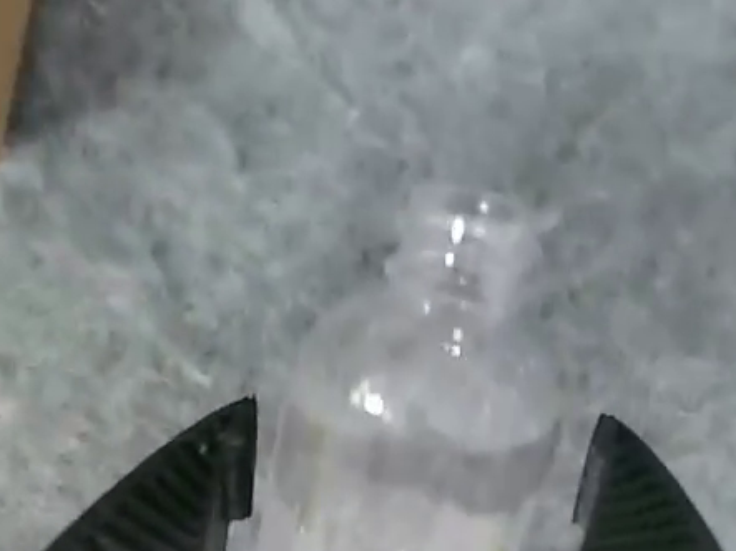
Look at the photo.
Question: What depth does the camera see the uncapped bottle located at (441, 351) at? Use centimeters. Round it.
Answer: roughly 13 centimeters

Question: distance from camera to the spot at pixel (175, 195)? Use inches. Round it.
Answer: roughly 5 inches

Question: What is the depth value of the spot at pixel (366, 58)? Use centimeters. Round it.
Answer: roughly 12 centimeters

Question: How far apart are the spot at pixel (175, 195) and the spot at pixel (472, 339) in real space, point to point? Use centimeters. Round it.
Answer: roughly 6 centimeters

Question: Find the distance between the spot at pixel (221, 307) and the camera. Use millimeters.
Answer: roughly 134 millimeters

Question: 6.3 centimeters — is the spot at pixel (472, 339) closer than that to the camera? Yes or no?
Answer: no

